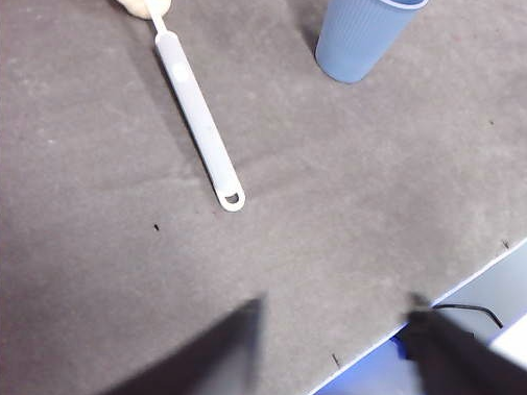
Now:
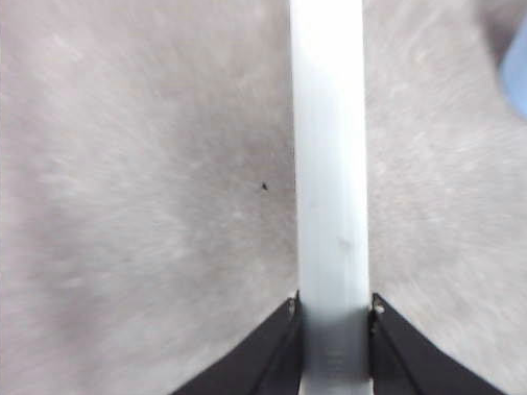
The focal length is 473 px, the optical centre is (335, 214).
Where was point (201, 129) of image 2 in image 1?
[129, 67]
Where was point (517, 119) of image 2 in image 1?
[328, 79]
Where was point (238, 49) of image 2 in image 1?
[150, 25]
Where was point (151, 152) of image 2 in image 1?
[95, 77]
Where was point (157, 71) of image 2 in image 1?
[94, 32]
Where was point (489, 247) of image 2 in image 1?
[321, 142]
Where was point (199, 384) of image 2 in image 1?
on the gripper
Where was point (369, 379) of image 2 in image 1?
on the gripper
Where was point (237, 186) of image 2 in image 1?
[158, 100]
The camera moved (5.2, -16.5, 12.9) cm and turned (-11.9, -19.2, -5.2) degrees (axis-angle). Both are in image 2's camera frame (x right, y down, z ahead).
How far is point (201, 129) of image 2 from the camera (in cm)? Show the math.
In image 1: (129, 67)
Lens distortion: small
Corrected for the turn = (129, 67) rotated by (11.9, 19.2, 5.2) degrees = (308, -45)
Parallax in y = -45 - 129 = -174 px
Pixels from centre = -45 - 214 = -259 px
Depth = (focal length · move down - pixels from centre · move ahead) / parallax = (473 · (-16.5) - (-259) · 12.9) / (-174) = (-7804.5 - (-3341.1)) / (-174) = -4463.4 / (-174) = 25.7 cm
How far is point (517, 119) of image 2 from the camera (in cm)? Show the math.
In image 1: (328, 79)
Lens distortion: small
Corrected for the turn = (328, 79) rotated by (11.9, 19.2, 5.2) degrees = (519, -41)
Parallax in y = -41 - 119 = -160 px
Pixels from centre = -41 - 214 = -255 px
Depth = (focal length · move down - pixels from centre · move ahead) / parallax = (473 · (-16.5) - (-255) · 12.9) / (-160) = (-7804.5 - (-3289.5)) / (-160) = -4515 / (-160) = 28.2 cm
